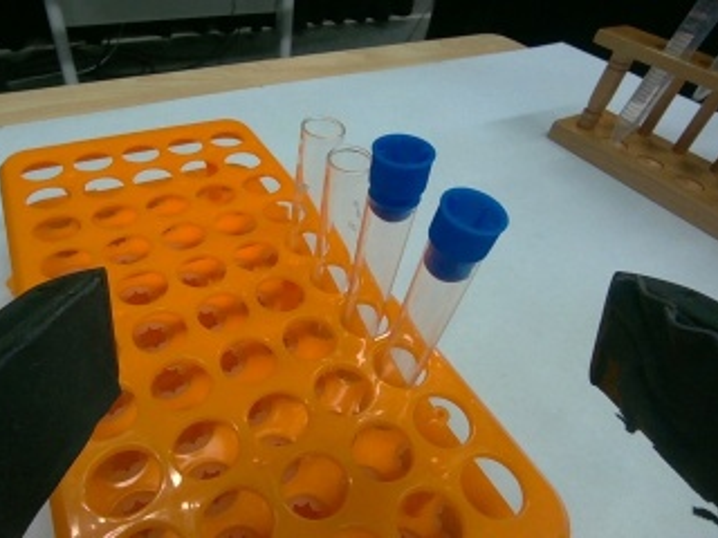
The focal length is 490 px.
Query: In comparison with the orange rack at pixel [263, 440], is the blue stopper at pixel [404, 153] positioned left or right in the photo?
Result: Right
Query: To get to the orange rack at pixel [263, 440], must the tube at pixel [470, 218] move right or left in the picture?
Result: Left
Query: Which way does the blue stopper have to go in the picture to reach the orange rack at pixel [263, 440]? Up or down?
Result: Down
Query: If the robot picked up the tube and carried it over to the orange rack at pixel [263, 440], would it move up or down in the image?
Result: Down
